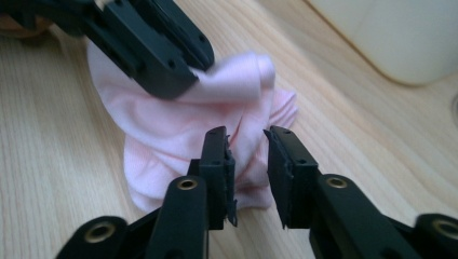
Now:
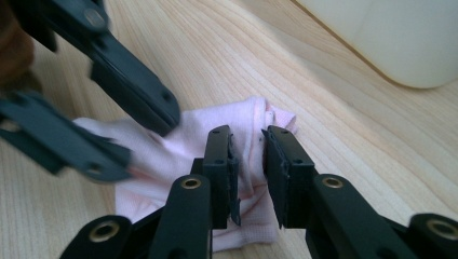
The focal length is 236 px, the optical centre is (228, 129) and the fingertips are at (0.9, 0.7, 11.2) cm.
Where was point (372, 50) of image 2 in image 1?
[369, 45]
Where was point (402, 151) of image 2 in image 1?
[390, 139]
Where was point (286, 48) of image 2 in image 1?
[289, 38]
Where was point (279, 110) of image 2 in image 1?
[279, 90]
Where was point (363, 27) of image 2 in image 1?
[363, 23]
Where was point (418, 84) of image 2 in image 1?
[409, 79]
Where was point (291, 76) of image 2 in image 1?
[292, 64]
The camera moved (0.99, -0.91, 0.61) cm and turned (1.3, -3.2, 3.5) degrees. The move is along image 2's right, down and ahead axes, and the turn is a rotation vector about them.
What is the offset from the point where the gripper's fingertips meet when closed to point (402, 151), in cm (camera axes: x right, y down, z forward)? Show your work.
Match in image 1: (390, 139)
Lens distortion: small
Without the rotation = (390, 139) rotated by (-1.3, 3.2, -3.5) degrees = (411, 134)
Disparity in y = 134 − 151 = -17 px
Pixels from centre = 134 − 129 = 5 px
Depth = (focal length × move down − pixels from centre × move ahead) ÷ disparity = (236 × (-0.91) − 5 × 0.61) ÷ (-17) = (-214.76 − 3.05) ÷ (-17) = -217.81 ÷ (-17) = 12.8 cm
Right of the camera = (x − centre x) × depth ÷ focal length = (402 − 228) × 12.8 ÷ 236 = 9.4 cm
Down from the camera = (y − centre y) × depth ÷ focal length = (151 − 129) × 12.8 ÷ 236 = 1.2 cm
Offset = (right, down, depth) − fingertips = (9.4, 1.2, 12.8) − (0.9, 0.7, 11.2) = (8.5, 0.5, 1.6) cm
Between the fingers? no
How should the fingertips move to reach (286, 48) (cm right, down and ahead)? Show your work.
Match in image 1: (289, 38)
Lens distortion: small
Without the rotation = (289, 38) rotated by (-1.3, 3.2, -3.5) degrees = (297, 39)
Disparity in x = 297 − 286 = 11 px
Pixels from centre = 297 − 228 = 69 px
Depth = (focal length × move right − pixels from centre × move ahead) ÷ disparity = (236 × 0.99 − 69 × 0.61) ÷ 11 = (233.64 − 42.09) ÷ 11 = 191.55 ÷ 11 = 17.4 cm
Right of the camera = (x − centre x) × depth ÷ focal length = (286 − 228) × 17.4 ÷ 236 = 4.3 cm
Down from the camera = (y − centre y) × depth ÷ focal length = (48 − 129) × 17.4 ÷ 236 = -6.0 cm
Offset = (right, down, depth) − fingertips = (4.3, -6.0, 17.4) − (0.9, 0.7, 11.2) = (3.4, -6.7, 6.2) cm
Between the fingers? no
